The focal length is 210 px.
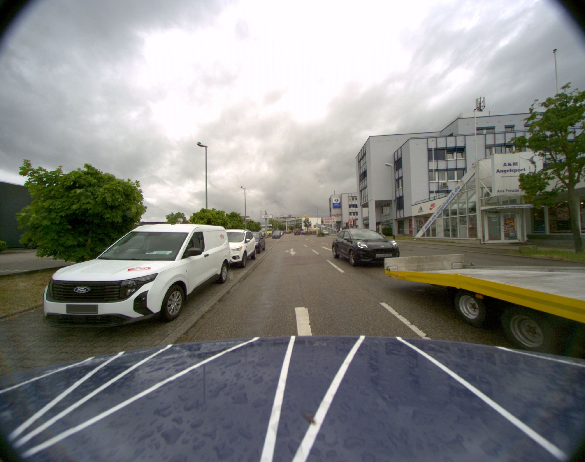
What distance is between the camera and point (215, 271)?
559 cm

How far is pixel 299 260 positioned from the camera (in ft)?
37.0

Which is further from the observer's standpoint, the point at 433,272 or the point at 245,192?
the point at 245,192

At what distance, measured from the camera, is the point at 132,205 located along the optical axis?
20.1 ft

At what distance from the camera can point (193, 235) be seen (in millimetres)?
4796

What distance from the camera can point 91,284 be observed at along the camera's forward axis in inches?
120

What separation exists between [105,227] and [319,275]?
21.9 ft

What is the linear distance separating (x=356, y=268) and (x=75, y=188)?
8647mm

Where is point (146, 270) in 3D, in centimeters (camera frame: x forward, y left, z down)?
(369, 263, 67)

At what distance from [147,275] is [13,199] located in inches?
1035

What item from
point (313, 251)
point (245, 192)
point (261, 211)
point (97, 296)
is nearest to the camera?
point (97, 296)

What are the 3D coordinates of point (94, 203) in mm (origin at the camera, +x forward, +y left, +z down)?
(5219, 5068, -768)

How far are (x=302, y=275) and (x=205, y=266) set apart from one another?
3.64m

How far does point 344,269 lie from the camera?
8.31m

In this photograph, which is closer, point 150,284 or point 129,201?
point 150,284

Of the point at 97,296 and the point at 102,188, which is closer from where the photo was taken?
the point at 97,296

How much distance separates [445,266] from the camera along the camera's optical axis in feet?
17.6

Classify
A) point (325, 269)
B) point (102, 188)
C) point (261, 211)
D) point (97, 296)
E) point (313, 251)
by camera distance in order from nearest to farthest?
point (97, 296) → point (102, 188) → point (325, 269) → point (313, 251) → point (261, 211)

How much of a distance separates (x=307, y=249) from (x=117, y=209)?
13.2 metres

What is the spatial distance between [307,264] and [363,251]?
302 centimetres

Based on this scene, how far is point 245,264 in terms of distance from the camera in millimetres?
9179

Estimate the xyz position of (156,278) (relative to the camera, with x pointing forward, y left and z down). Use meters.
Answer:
(3.38, 2.25, 0.74)

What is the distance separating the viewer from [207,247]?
5.37m
